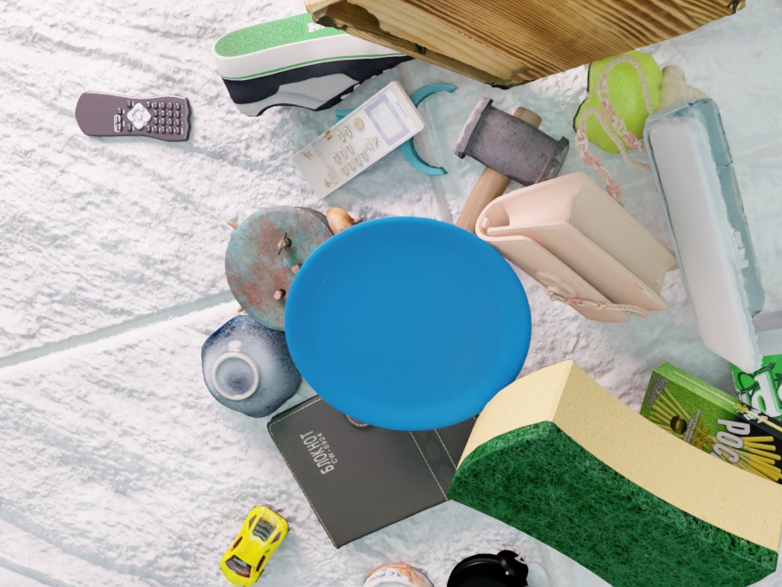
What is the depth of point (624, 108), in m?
0.716
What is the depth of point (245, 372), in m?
0.817
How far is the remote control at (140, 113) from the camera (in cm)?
83.2
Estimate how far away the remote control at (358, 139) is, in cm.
78.0
